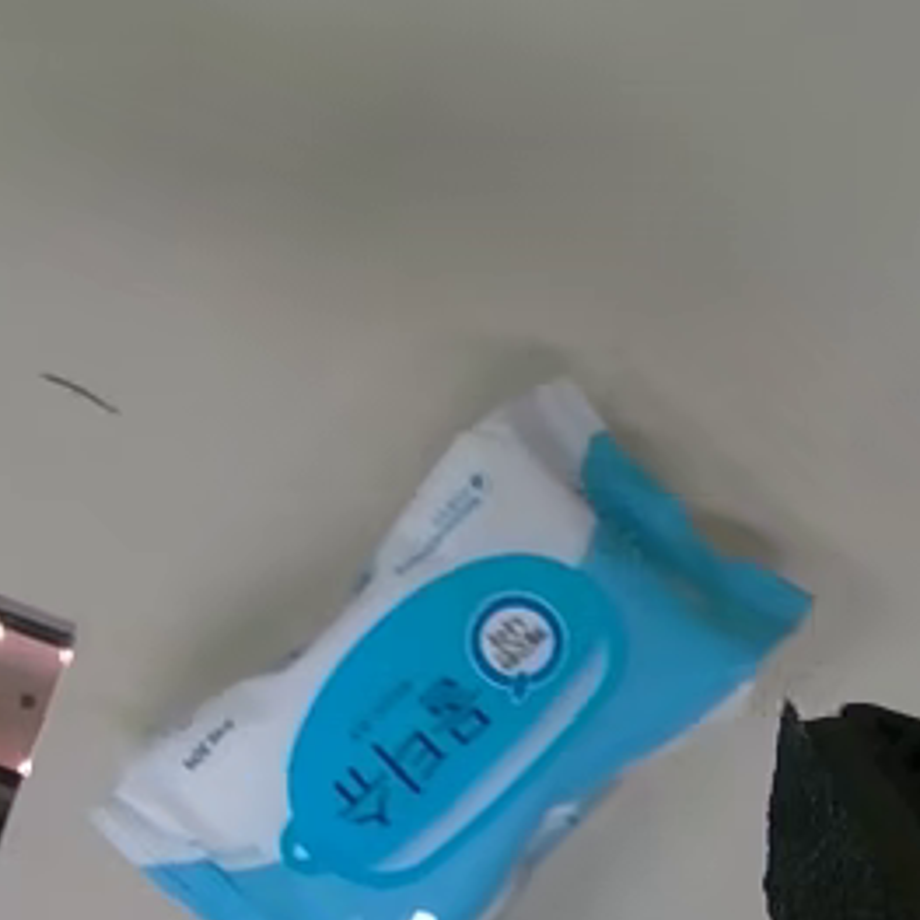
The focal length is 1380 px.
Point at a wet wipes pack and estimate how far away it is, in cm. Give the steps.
Position in the image: (453, 715)
Edges: (338, 616), (557, 837)
Apparent span = √((557 - 338)² + (837 - 616)²) = 311 px
Physical span ≈ 6.4 cm
Depth = focal length × physical span / apparent span = 1380 × 6.4 / 311 = 28.4 cm
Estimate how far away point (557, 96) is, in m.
0.347
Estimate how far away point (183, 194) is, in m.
0.356
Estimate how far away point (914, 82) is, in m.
0.336
